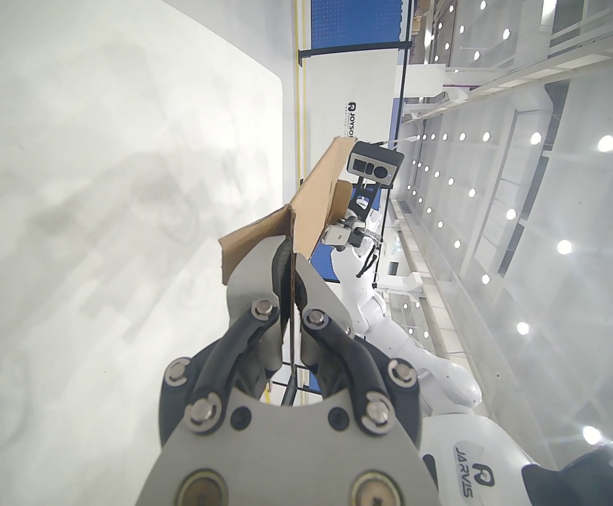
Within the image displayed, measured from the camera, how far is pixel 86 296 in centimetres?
19.4

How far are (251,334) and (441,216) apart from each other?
721.2 cm

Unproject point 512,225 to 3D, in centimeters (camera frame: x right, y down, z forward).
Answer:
(395.6, -57.1, 391.9)

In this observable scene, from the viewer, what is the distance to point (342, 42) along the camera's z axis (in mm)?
2308

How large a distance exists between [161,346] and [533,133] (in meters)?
5.74

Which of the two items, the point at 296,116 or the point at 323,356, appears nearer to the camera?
the point at 323,356

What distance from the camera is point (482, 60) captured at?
3.91 m

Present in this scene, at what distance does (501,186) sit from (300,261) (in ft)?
19.37

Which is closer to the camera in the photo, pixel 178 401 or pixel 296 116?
pixel 178 401

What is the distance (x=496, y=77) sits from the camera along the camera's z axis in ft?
12.17

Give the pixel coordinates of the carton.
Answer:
(307, 211)

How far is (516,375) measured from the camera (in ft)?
11.47

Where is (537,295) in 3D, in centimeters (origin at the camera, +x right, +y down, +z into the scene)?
(384.2, 60.9, 334.6)

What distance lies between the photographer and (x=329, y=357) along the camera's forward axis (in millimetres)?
79

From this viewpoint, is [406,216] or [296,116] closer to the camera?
[296,116]

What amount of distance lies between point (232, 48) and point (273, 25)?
2137 millimetres

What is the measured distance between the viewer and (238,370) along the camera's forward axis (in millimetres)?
70

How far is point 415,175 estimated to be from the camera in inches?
262.44
